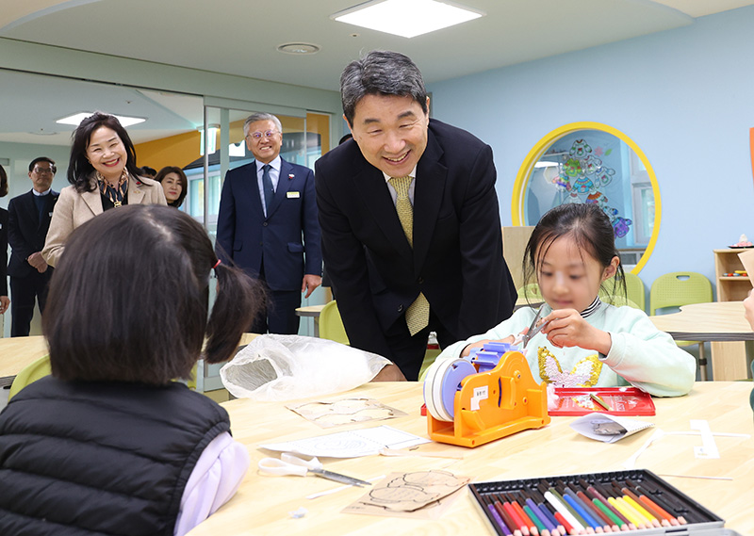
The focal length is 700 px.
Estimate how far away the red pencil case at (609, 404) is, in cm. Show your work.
Edge pixels: (548, 401), (653, 402)
Real size across the line of sight ≈ 19.9 cm
Size in pixels = √((653 − 548)² + (402 − 401)²) = 105 px
Distance from the camera = focal length × real size / size in pixels = 700 × 19.9 / 105 = 132.7 cm
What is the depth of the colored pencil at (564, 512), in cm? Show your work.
Edge pixels: (545, 491), (583, 534)
Real size across the line of sight ≈ 5.9 cm
Size in pixels = √((583 − 545)² + (534 − 491)²) = 57 px
Distance from the camera = focal length × real size / size in pixels = 700 × 5.9 / 57 = 72.5 cm
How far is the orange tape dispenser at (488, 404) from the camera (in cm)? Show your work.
Edge pixels: (430, 438), (532, 376)
Real size across the line of sight ≈ 19.5 cm
Size in pixels = √((532 − 430)² + (438 − 376)²) = 119 px
Distance from the camera = focal length × real size / size in pixels = 700 × 19.5 / 119 = 114.7 cm
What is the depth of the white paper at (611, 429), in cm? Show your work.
Edge pixels: (570, 426), (652, 424)
Real size across the line of sight ≈ 13.0 cm
Size in pixels = √((652 − 570)² + (426 − 424)²) = 82 px
Distance from the camera = focal length × real size / size in pixels = 700 × 13.0 / 82 = 111.0 cm
